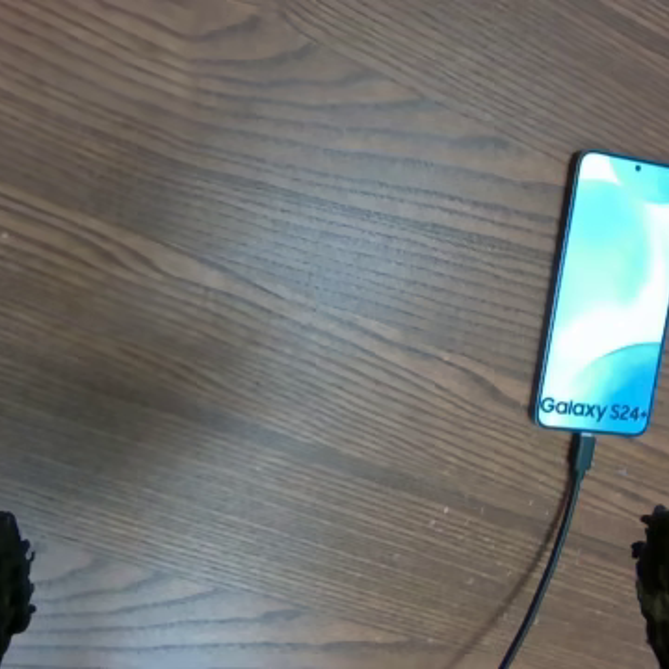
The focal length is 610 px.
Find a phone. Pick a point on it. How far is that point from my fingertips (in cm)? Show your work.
Where the fingertips would meet: at (311, 549), depth: about 9.5 cm
Phone: at (632, 192), depth: about 33.7 cm
Ahead = object depth - fingertip depth = 33.7 - 9.5 = 24.2 cm
Right of the fingertips: about 17.8 cm
Down from the fingertips: about -11.4 cm
Straight-line distance = sqrt(ahead^2 + right^2 + down^2) = sqrt(24.2^2 + 17.8^2 + (-11.4)^2) = 32.1 cm
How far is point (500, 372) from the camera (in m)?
0.343
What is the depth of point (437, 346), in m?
0.333
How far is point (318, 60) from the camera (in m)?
0.304
